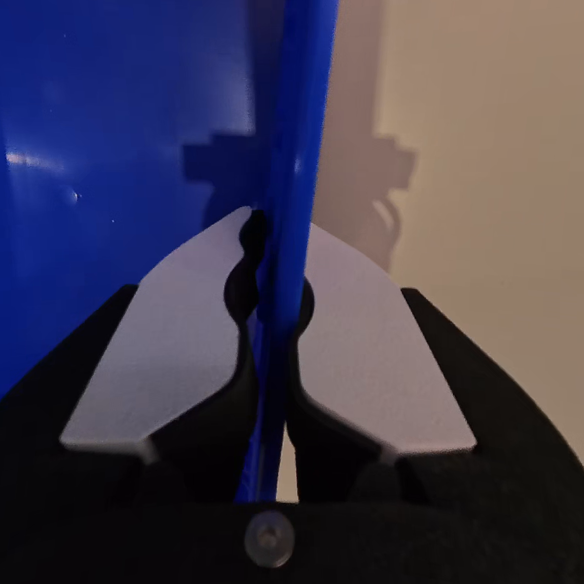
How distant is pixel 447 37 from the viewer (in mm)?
147

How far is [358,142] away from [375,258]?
54 millimetres

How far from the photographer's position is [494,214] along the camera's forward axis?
17.9 centimetres

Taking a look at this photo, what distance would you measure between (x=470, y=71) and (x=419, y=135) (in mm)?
28

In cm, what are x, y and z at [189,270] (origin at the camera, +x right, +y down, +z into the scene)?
(-2.5, -0.6, 9.8)

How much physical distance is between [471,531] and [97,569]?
44 millimetres

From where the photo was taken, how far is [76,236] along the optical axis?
0.19 meters

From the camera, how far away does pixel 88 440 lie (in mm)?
64

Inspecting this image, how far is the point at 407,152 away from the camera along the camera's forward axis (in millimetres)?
168

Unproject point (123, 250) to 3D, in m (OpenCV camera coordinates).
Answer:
(-0.080, -0.022, 0.191)

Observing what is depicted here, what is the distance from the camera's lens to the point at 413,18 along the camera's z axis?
144mm

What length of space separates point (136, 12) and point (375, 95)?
0.316 ft

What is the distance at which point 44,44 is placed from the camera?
14.7 cm

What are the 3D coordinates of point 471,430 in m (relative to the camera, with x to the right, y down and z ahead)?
(0.028, 0.021, 0.069)

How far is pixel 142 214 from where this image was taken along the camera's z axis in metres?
0.18

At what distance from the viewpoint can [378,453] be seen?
6.6 centimetres
